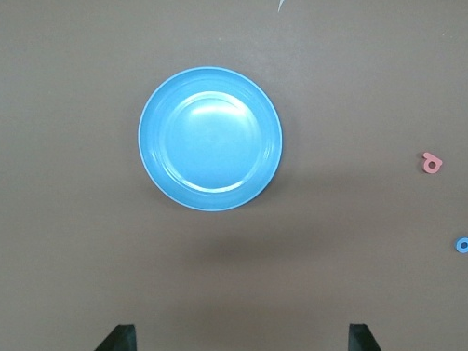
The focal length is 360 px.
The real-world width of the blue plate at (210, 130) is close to 0.196 m.
